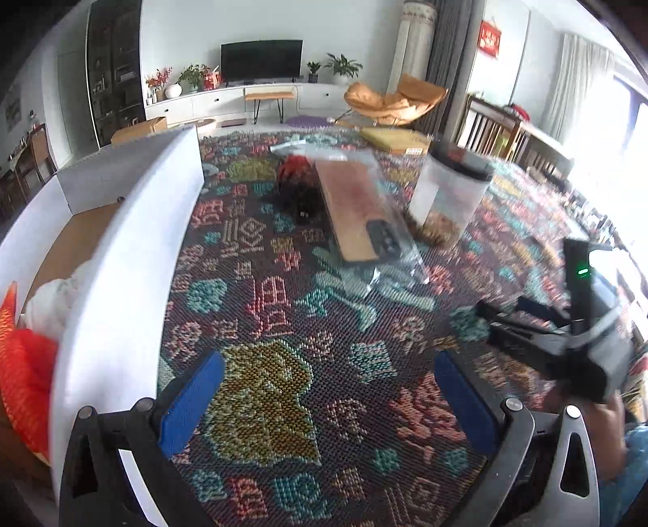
1. Measure the straight-line distance from point x=323, y=402 to point x=378, y=241. (in mm) Number only.
172
2. Measure the straight-line distance from point x=442, y=129 to point x=478, y=432. (in mm) Number only.
2927
3. Measure the straight-line distance from point x=345, y=176 to point x=222, y=415. (in mm) Number only.
287
4. Range to point x=478, y=432 in mm? Number only.
61
5. Find the distance between point x=323, y=402 and the camera. (in mm) Number only.
170
6. Is it the case that point x=222, y=415 is closer to the camera than point x=378, y=241? True or false?
True
7. How far does point x=442, y=129 lie from the point of view of this shot in mm? Number only.
2150
8. how far away is point x=345, y=176 from the camera in this shot
(in mm) Number only.
295
